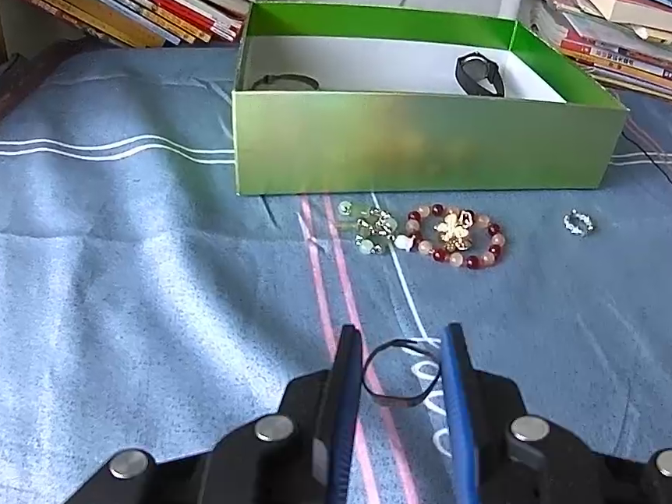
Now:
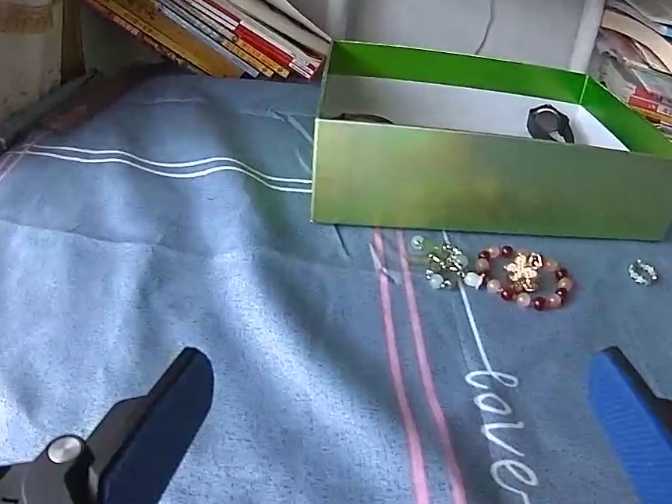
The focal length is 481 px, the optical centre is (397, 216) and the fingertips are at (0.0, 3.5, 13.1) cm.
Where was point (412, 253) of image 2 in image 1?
[341, 219]
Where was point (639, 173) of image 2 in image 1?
[570, 122]
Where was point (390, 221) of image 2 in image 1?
[316, 187]
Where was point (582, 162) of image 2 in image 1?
[511, 115]
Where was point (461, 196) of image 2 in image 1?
[387, 157]
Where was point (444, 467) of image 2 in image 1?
[386, 441]
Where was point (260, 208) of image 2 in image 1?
[186, 185]
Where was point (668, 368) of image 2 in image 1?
[606, 322]
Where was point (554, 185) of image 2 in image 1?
[483, 140]
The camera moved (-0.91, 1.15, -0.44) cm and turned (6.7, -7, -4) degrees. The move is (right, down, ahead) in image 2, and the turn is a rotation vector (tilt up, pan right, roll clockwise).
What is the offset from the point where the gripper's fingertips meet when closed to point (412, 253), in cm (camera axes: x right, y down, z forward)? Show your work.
Same point in image 1: (341, 219)
Lens distortion: small
Corrected for the turn = (341, 219) rotated by (-6.7, 7, 4) degrees = (398, 273)
Parallax in y = 273 − 253 = 20 px
Pixels from centre = 273 − 216 = 57 px
Depth = (focal length × move down − pixels from centre × move ahead) / parallax = (481 × 1.15 − 57 × (-0.44)) / 20 = (553.15 − (-25.08)) / 20 = 578.23 / 20 = 28.9 cm
Right of the camera = (x − centre x) × depth / focal length = (412 − 397) × 28.9 / 481 = 0.9 cm
Down from the camera = (y − centre y) × depth / focal length = (253 − 216) × 28.9 / 481 = 2.2 cm
From the fingertips = (right, down, depth) − fingertips = (0.9, 2.2, 28.9) − (0.0, 3.5, 13.1) = (0.9, -1.3, 15.8) cm
If I closed now, would that point be between the fingertips? no
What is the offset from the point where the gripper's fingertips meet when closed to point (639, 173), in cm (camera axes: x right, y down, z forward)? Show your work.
Same point in image 1: (570, 122)
Lens distortion: significant, but it mostly cancels in the depth
Corrected for the turn = (570, 122) rotated by (-6.7, 7, 4) degrees = (641, 191)
Parallax in y = 191 − 173 = 18 px
Pixels from centre = 191 − 216 = -25 px
Depth = (focal length × move down − pixels from centre × move ahead) / parallax = (481 × 1.15 − (-25) × (-0.44)) / 18 = (553.15 − 11) / 18 = 542.15 / 18 = 30.1 cm
Right of the camera ≈ 16.7 cm
Down from the camera ≈ -3.0 cm
From the fingertips = (right, down, depth) − fingertips = (16.7, -3.0, 30.1) − (0.0, 3.5, 13.1) = (16.7, -6.5, 17.0) cm
If I closed now, would that point be between the fingertips? no
